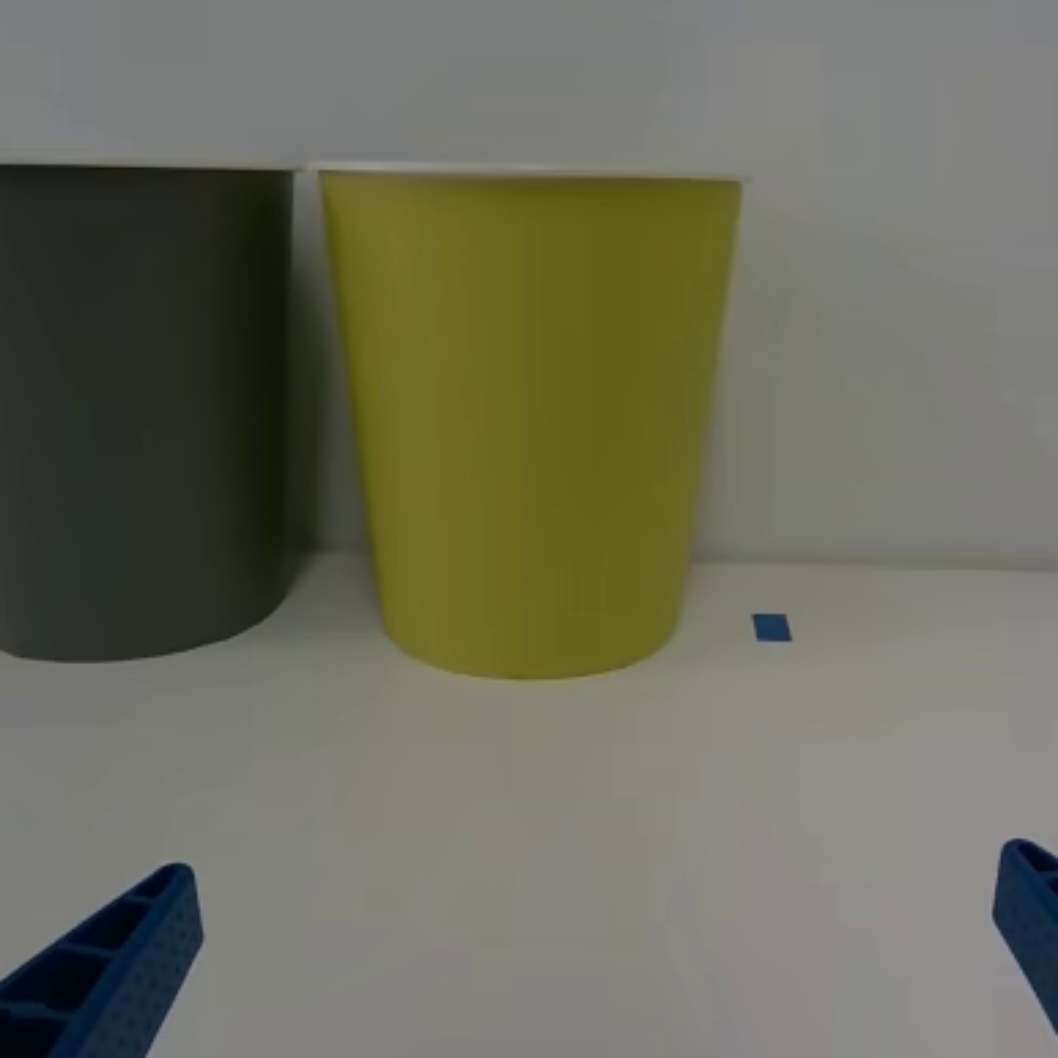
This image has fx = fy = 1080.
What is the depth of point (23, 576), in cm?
49.9
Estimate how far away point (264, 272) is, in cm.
50.6
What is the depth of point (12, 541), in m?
0.492
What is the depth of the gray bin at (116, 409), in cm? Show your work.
Physical size ~ 22.8 cm
Opposite edges: (132, 168), (132, 659)
Apparent size = 659 - 168 = 491 px
Distance = focal length * physical size / apparent size = 1080 * 22.8 / 491 = 50.2 cm
